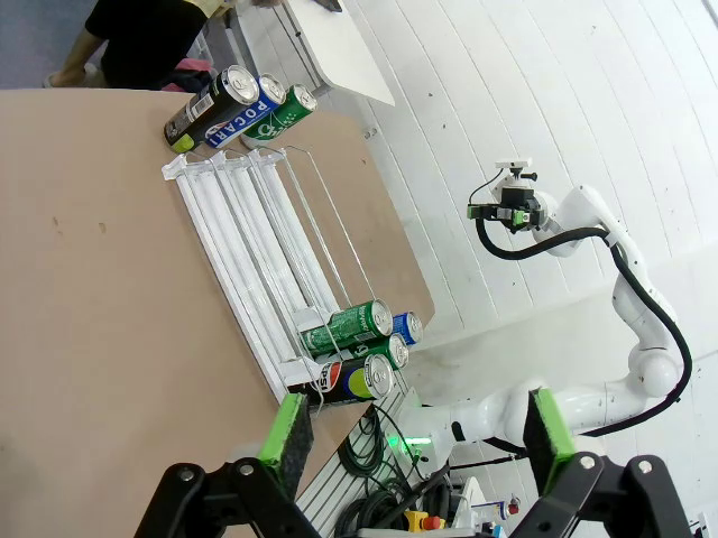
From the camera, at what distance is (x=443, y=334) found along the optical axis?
212.9cm

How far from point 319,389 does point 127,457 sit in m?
0.241

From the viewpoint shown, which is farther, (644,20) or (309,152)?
(644,20)

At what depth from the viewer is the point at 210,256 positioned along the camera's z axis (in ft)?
1.613

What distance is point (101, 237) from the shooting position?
1.221 ft

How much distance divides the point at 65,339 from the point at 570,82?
6.466ft

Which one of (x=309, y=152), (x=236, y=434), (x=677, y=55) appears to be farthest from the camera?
(x=677, y=55)

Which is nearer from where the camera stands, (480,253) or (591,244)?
(591,244)

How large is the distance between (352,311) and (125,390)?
303mm

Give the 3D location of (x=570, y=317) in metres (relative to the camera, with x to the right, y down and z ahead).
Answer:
(1.041, 0.216, 1.793)

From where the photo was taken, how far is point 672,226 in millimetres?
1491

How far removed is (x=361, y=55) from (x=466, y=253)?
106.2 cm

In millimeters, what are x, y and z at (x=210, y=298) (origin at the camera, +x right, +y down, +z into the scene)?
(-181, 31, 479)

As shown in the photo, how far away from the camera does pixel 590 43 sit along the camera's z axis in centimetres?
142.3

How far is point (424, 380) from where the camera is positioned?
2.254 meters

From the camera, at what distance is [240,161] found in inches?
23.04

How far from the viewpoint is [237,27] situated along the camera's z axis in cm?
204.6

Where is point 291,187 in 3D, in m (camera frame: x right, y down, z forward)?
(-0.116, -0.151, 0.701)

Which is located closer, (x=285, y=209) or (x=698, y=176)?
(x=285, y=209)

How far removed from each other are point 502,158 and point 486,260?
50.0cm

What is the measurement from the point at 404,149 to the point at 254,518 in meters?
2.006

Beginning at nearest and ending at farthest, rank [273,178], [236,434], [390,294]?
[236,434] → [273,178] → [390,294]

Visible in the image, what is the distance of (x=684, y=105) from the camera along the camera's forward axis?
1314mm
